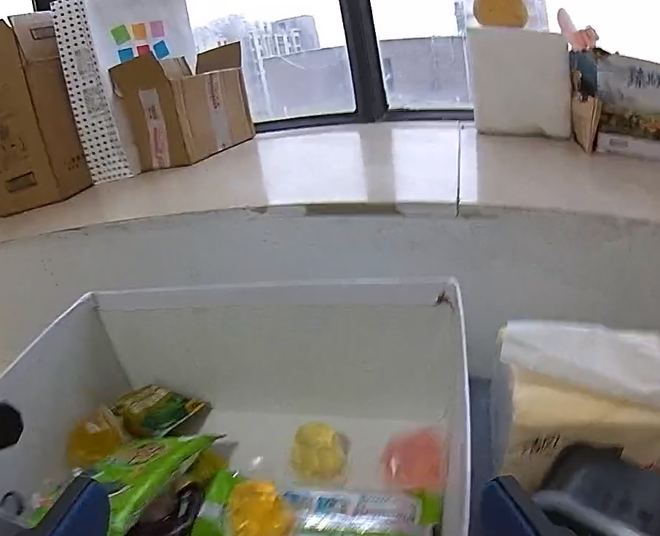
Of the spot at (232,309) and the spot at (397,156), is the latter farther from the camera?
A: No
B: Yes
B
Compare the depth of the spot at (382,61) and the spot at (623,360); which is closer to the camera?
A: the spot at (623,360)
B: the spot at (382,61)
A
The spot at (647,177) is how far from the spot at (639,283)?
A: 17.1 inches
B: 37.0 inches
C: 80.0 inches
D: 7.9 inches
D
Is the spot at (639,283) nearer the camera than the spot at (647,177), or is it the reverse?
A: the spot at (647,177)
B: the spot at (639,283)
B
